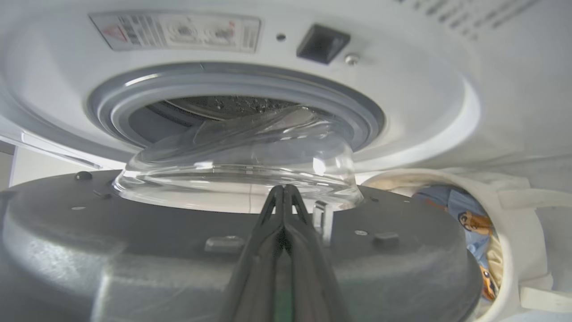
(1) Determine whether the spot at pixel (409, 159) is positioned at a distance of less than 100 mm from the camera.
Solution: no
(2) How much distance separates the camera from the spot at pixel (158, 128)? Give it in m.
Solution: Roughly 0.331 m from the viewpoint.
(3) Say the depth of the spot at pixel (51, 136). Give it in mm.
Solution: 263 mm or so.
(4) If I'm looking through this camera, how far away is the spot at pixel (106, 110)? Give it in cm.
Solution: 20.9 cm from the camera.
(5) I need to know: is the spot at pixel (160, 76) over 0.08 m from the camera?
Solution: yes
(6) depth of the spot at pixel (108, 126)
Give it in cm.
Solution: Approximately 25.2 cm.
